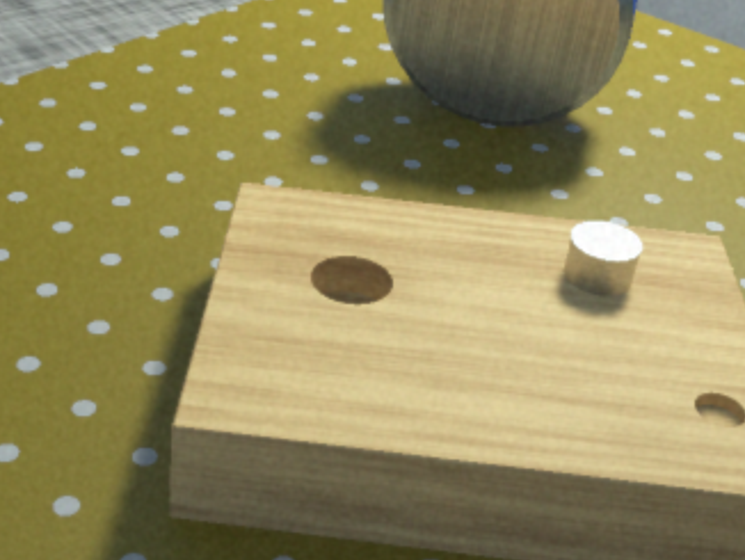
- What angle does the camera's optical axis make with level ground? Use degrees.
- approx. 35°
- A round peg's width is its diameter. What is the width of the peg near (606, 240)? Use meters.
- approx. 0.017 meters
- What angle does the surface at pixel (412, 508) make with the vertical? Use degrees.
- approx. 0°
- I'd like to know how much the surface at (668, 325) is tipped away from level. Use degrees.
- approx. 0°
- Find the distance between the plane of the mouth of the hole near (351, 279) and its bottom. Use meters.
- approx. 0.011 meters
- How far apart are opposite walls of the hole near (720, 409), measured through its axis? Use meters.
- approx. 0.011 meters
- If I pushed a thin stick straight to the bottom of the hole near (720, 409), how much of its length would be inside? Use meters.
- approx. 0.004 meters
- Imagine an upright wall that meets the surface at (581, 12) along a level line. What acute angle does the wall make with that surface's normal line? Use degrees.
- approx. 90°
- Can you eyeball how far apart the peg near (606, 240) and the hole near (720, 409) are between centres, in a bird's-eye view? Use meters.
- approx. 0.052 meters
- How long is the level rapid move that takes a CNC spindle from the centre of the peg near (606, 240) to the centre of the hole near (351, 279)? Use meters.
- approx. 0.064 meters
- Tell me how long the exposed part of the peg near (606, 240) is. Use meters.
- approx. 0.011 meters
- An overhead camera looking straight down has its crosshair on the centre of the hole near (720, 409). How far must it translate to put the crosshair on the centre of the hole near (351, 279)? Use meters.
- approx. 0.090 meters
